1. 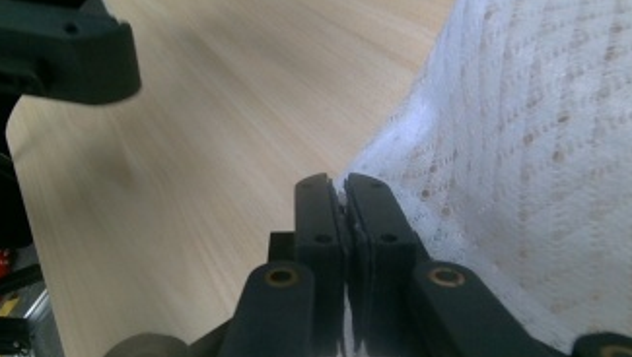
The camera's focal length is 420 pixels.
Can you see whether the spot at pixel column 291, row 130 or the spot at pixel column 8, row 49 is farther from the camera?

The spot at pixel column 291, row 130 is further.

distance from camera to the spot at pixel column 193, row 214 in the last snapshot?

It's about 0.181 m away.

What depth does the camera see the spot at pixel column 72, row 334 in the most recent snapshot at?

Maybe 0.193 m.

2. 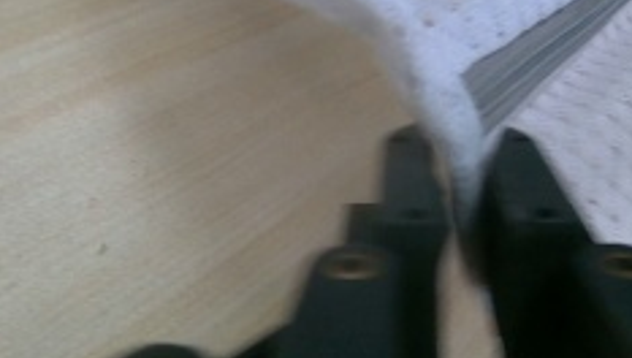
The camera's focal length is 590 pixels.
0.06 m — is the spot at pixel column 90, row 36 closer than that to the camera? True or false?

false

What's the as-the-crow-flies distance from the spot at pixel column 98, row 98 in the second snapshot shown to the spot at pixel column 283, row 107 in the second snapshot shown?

Straight line: 0.043 m.

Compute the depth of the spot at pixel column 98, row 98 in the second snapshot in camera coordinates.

That's 0.134 m.

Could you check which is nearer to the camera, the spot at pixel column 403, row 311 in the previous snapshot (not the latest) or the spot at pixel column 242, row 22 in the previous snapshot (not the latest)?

The spot at pixel column 403, row 311 in the previous snapshot (not the latest), by the look of it.

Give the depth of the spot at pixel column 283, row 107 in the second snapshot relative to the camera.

I'd say 0.152 m.

